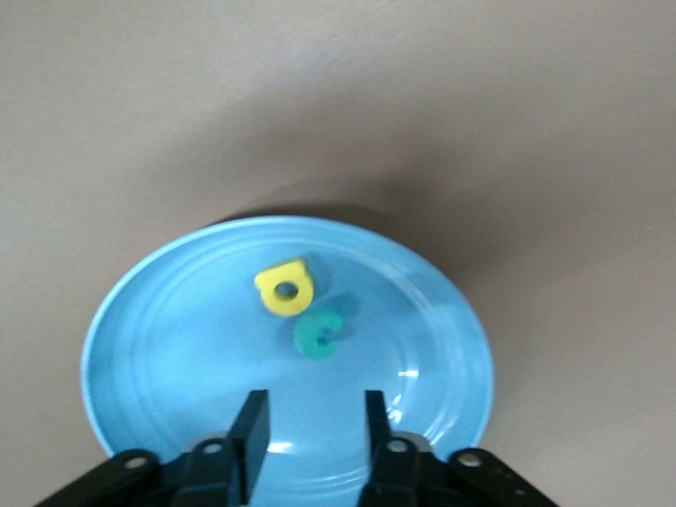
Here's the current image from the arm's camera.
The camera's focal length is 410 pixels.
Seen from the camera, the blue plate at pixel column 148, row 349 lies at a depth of 200 millimeters.
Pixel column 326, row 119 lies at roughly 173 millimeters from the camera.
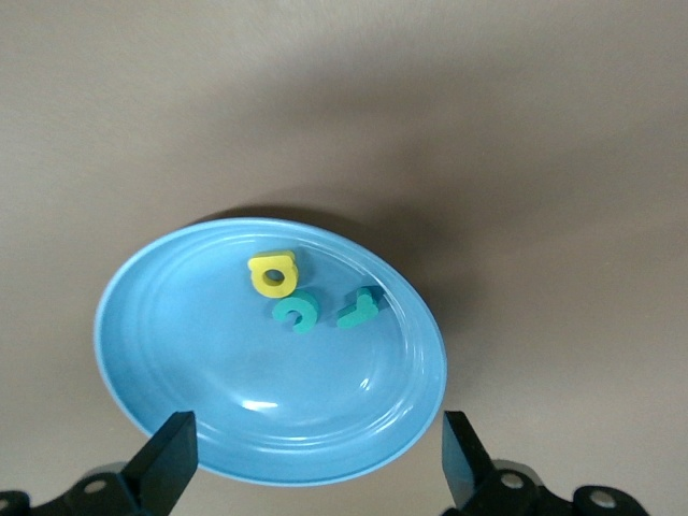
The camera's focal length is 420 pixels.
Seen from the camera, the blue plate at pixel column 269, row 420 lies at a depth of 278 millimeters.
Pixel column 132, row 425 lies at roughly 296 millimeters from the camera.
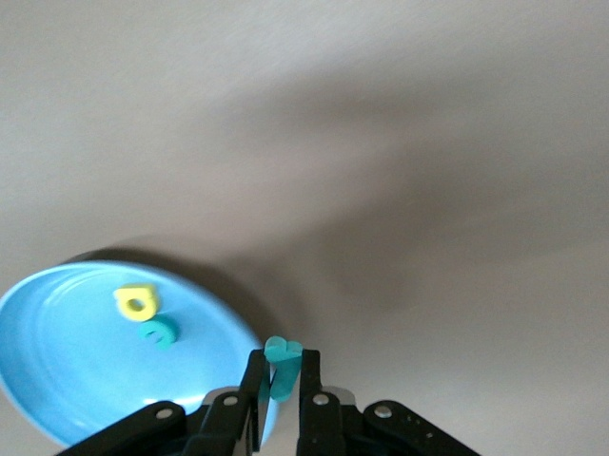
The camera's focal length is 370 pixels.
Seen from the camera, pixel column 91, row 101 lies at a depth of 197 millimeters.
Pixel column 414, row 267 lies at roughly 224 millimeters from the camera.
